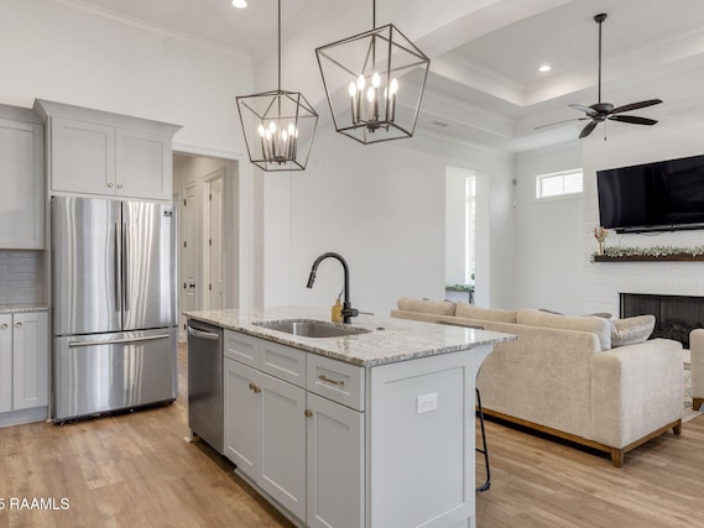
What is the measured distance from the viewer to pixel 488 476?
2.62 m

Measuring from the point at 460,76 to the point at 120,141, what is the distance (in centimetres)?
381

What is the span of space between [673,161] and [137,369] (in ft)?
21.5

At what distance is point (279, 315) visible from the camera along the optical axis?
311 cm

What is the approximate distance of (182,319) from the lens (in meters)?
7.06

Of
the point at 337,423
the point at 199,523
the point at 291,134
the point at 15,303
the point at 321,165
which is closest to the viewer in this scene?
the point at 337,423

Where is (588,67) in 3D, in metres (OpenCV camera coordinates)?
(2.88, -2.40, 5.79)

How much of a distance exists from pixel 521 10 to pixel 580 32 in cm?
239

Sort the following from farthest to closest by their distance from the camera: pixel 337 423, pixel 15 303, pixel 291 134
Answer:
1. pixel 15 303
2. pixel 291 134
3. pixel 337 423

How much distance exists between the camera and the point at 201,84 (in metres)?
5.00

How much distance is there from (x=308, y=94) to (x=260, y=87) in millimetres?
905

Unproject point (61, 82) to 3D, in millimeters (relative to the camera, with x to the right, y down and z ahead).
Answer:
(-2575, -1610, 4228)

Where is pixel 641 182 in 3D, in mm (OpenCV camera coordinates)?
(3816, -1076, 6245)

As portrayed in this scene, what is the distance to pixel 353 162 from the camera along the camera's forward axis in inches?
248

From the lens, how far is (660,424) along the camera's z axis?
323cm

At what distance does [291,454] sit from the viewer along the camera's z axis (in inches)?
86.0

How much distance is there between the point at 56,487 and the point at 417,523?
2065 mm

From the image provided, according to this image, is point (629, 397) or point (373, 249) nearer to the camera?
point (629, 397)

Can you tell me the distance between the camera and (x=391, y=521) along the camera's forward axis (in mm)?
1858

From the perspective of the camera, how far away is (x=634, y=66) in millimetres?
5409

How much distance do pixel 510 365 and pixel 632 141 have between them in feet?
15.2

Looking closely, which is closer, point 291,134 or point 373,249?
point 291,134

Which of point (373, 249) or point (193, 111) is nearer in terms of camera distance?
point (193, 111)
